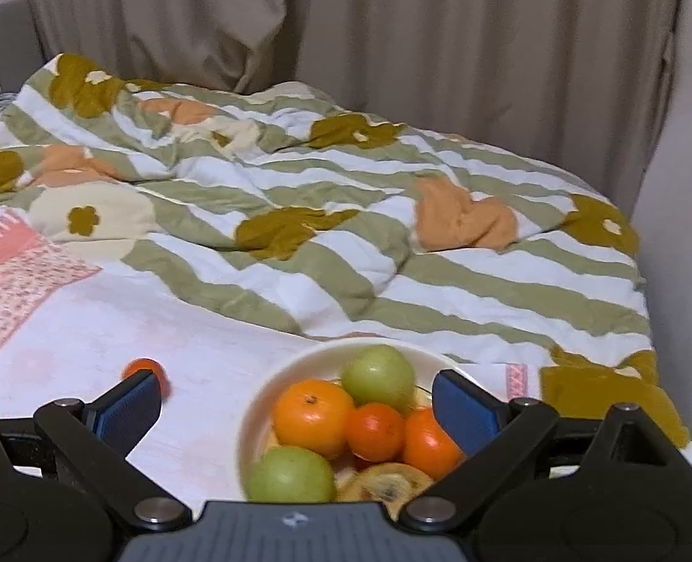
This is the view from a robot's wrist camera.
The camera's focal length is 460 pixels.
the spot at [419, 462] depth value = 288 mm.
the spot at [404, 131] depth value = 1192 mm.
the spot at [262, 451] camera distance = 312 mm.
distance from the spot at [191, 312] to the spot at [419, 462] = 269 mm.
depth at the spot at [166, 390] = 347 mm.
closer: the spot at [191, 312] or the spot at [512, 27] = The spot at [191, 312].
